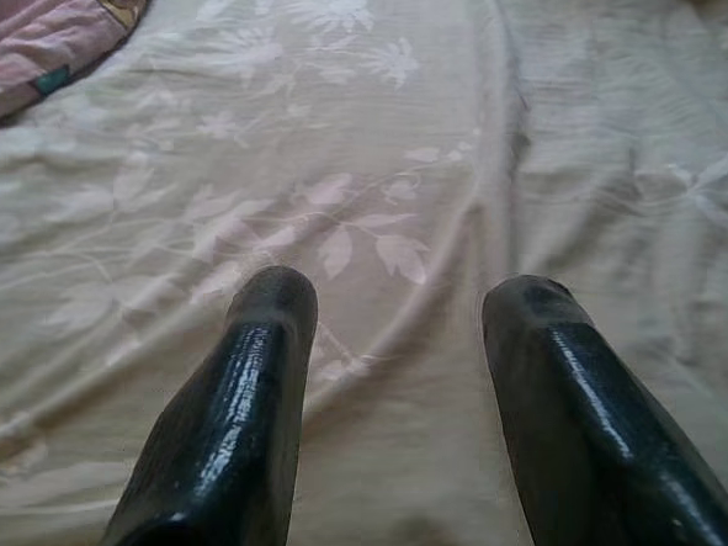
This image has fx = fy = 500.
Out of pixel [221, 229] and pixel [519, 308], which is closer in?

Pixel [519, 308]

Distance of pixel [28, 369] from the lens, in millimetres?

~266 millimeters

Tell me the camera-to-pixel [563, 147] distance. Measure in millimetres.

~370 millimeters

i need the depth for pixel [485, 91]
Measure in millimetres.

~407 millimeters

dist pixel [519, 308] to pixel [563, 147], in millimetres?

~327 millimeters

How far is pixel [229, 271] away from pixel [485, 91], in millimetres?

~255 millimeters

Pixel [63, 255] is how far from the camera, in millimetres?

~309 millimeters

